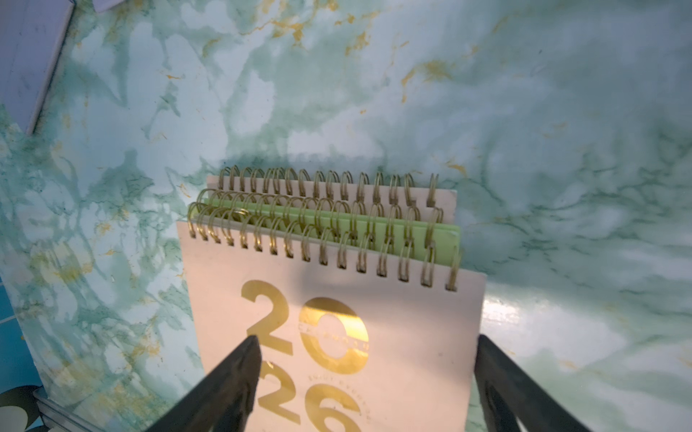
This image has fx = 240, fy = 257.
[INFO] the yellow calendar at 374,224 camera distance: 4.1 inches
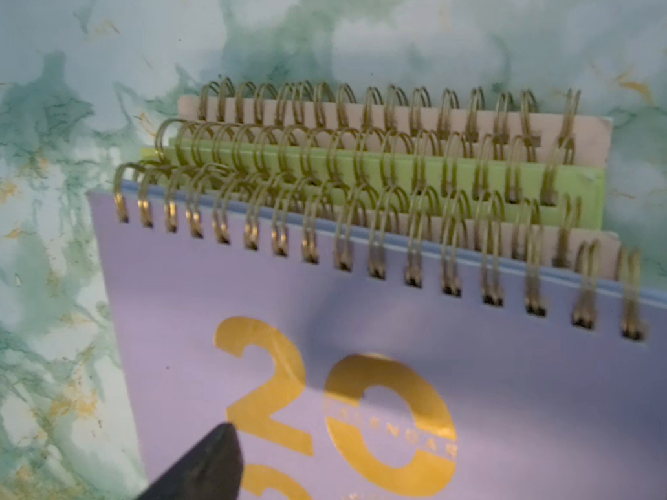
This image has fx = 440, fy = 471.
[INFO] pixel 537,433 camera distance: 3.3 inches
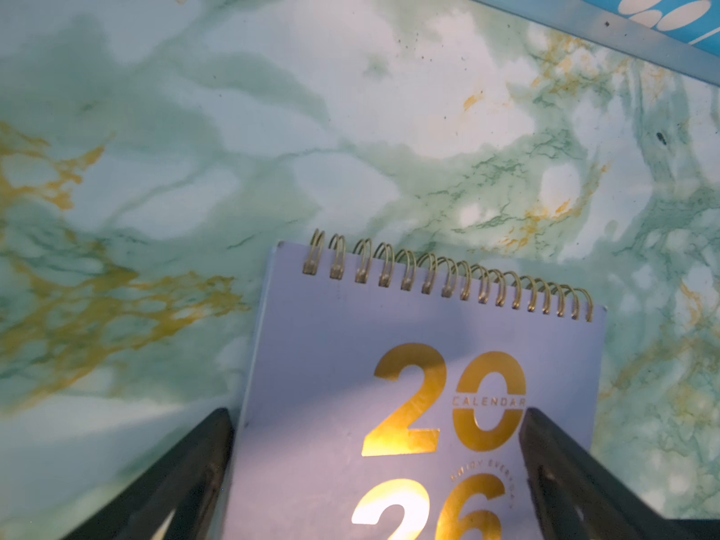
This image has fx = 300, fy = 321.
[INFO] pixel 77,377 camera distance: 3.5 inches
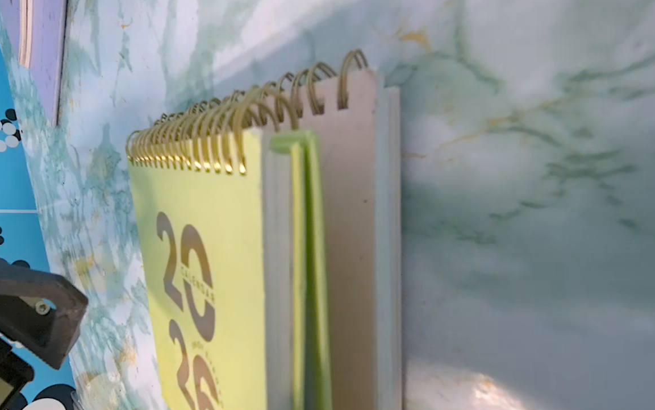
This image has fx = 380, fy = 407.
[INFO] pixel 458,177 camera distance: 4.0 inches
